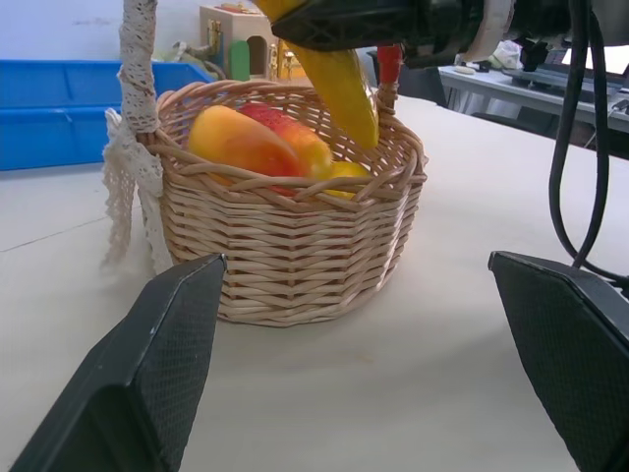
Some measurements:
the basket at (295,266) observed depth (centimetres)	21.3
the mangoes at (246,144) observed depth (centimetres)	23.1
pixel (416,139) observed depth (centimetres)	27.0
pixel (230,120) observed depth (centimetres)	24.2
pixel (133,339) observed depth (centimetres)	6.2
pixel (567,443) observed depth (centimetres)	7.2
